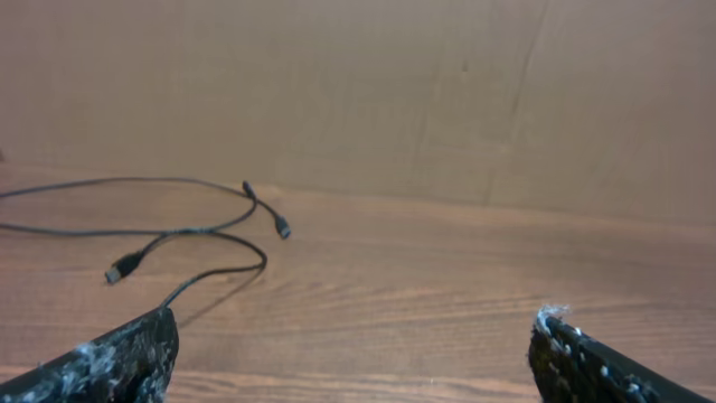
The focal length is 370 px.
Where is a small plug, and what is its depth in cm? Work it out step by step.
Position in the image: (125, 264)
Edges: (107, 280), (142, 251)
Span in pixels = sqrt((142 - 107)^2 + (280 - 251)^2) = 45 px
Physical span ≈ 4.6 cm
Distance = focal length * physical span / span in pixels = 370 * 4.6 / 45 = 37.8 cm
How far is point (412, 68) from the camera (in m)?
0.563
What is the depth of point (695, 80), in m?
0.604
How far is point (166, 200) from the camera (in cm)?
52.8
